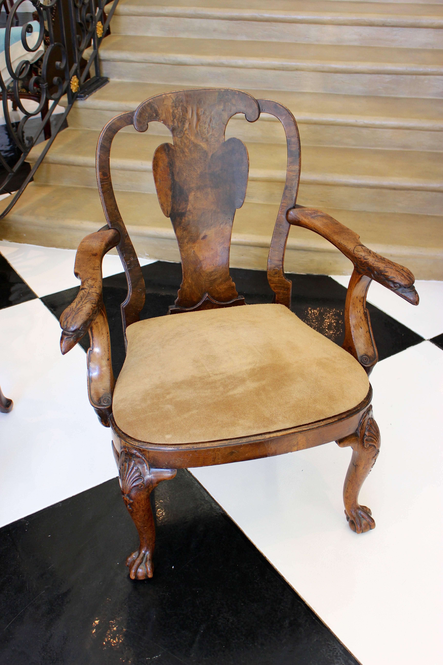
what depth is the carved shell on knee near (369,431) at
approximately 1.40 m
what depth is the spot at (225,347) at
approximately 1.46 m
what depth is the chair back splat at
approximately 1.63 m
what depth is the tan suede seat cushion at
approximately 1.37 m
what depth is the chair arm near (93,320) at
approximately 1.26 m
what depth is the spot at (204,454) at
approximately 1.26 m
